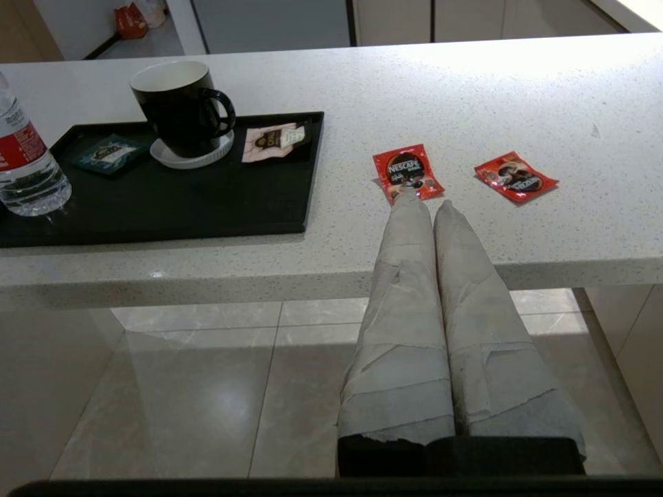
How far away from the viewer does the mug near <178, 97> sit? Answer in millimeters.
approx. 503 millimeters
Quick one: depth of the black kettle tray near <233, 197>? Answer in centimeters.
approx. 50.9 centimeters
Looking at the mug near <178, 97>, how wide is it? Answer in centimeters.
approx. 8.7 centimeters
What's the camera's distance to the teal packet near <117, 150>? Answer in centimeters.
approx. 57.8 centimeters
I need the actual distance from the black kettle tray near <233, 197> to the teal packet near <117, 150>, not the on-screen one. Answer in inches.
approx. 8.1 inches
